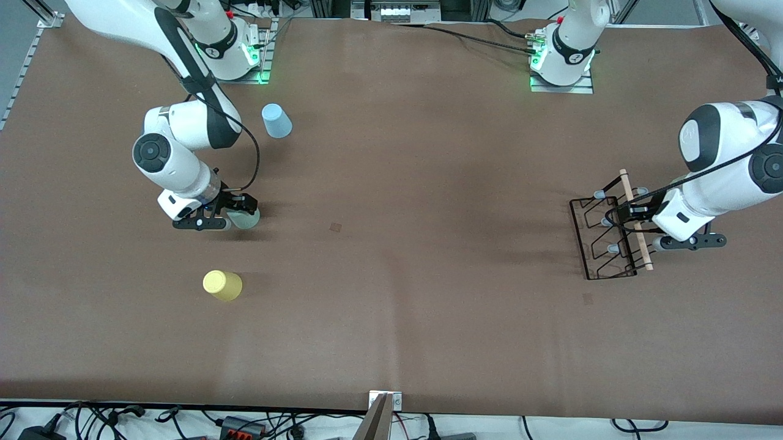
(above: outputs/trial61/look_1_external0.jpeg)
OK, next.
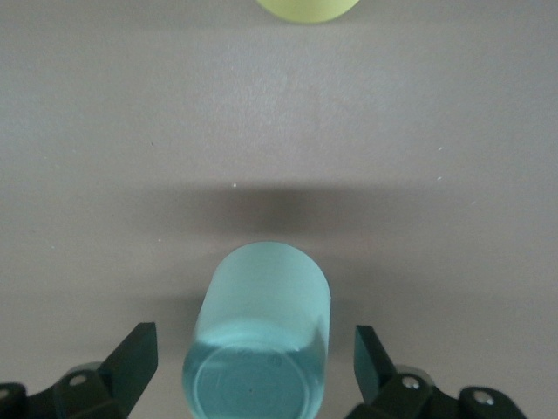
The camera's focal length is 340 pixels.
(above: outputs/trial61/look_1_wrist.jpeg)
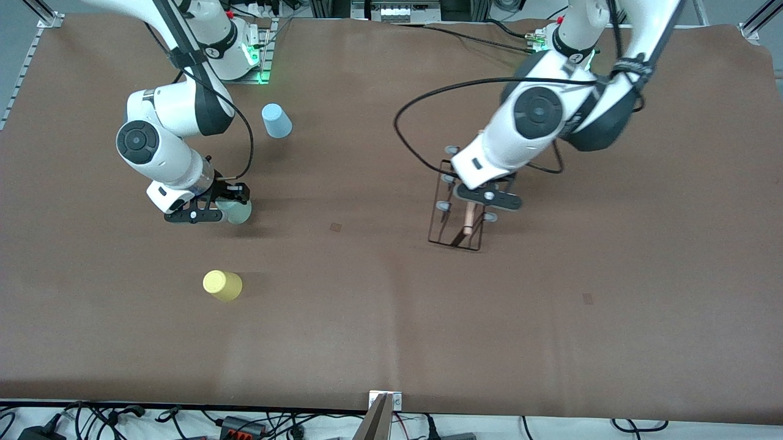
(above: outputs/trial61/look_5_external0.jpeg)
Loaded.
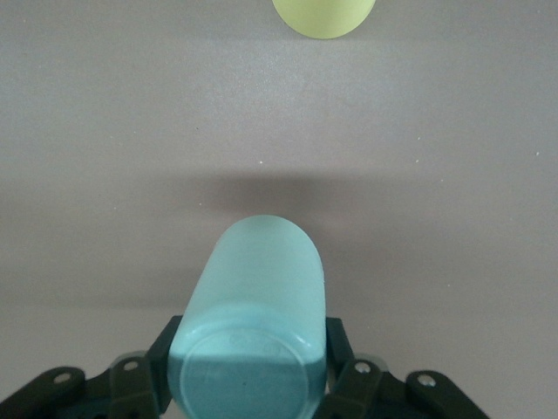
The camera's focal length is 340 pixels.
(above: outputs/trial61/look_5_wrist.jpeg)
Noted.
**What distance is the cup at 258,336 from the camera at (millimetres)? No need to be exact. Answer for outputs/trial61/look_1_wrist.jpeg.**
Roughly 122 mm.

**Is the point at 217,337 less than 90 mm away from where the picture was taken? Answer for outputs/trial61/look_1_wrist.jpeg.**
No.

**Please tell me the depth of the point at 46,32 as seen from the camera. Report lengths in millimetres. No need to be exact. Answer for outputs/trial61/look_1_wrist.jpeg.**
Roughly 189 mm.

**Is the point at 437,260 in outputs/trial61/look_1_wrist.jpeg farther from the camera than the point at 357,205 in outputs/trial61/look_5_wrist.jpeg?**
No.

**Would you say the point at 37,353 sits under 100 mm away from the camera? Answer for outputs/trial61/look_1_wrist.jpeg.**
No.

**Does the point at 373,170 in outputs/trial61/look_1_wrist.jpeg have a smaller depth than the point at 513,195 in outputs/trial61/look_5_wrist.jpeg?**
Yes.

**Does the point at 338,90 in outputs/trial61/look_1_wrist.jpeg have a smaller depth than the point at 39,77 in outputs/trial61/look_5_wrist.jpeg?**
Yes.

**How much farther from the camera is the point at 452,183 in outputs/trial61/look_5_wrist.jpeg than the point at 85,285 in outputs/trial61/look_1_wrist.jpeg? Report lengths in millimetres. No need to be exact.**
44 mm.

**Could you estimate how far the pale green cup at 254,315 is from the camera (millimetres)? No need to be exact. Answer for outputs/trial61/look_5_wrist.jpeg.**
Roughly 110 mm.

